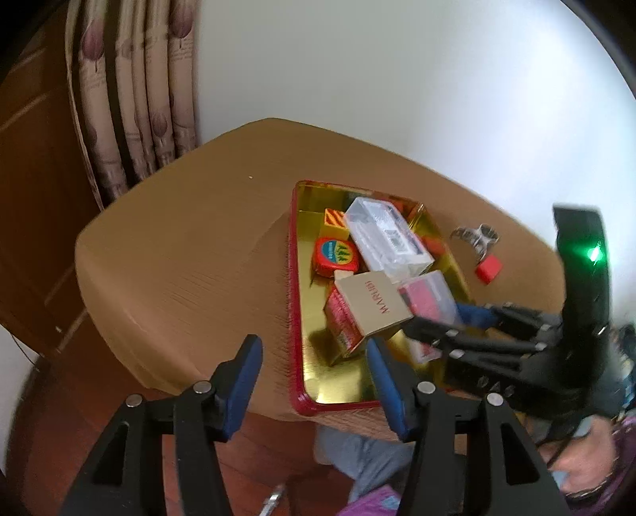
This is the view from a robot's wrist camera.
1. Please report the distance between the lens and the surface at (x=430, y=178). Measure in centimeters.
48.8 centimeters
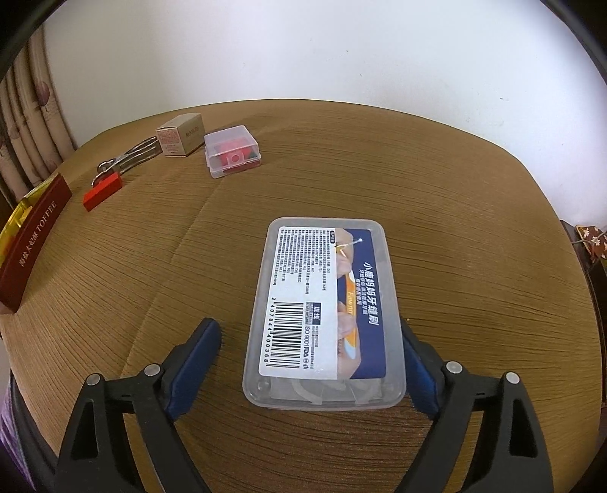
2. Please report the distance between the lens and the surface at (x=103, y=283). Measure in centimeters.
13.8 centimeters
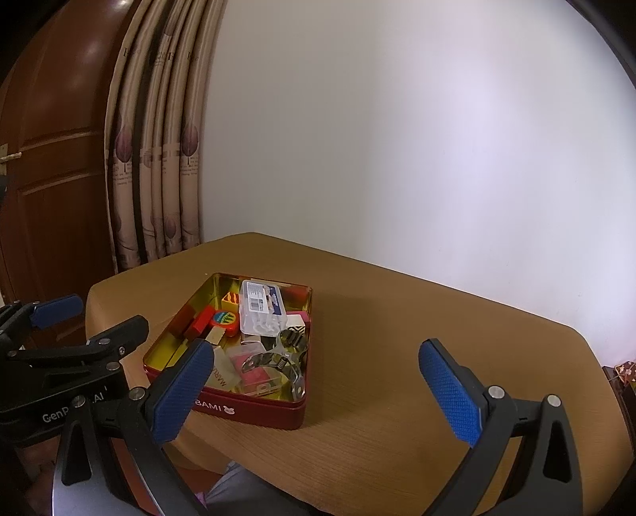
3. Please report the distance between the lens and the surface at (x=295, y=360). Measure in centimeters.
26.5 centimeters
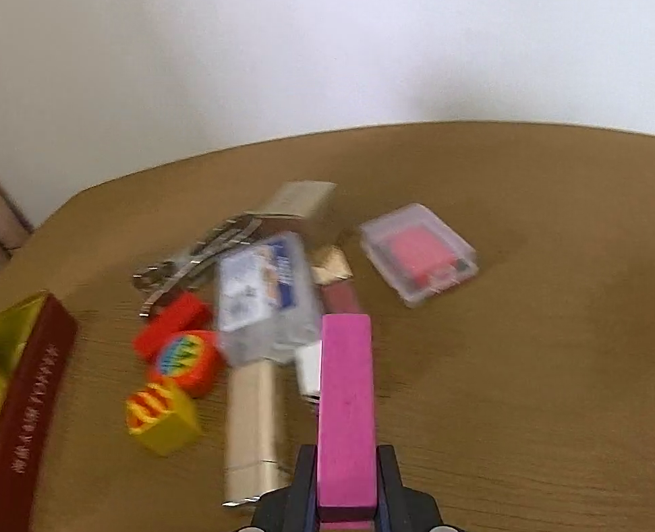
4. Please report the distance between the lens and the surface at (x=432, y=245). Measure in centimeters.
24.9 centimeters
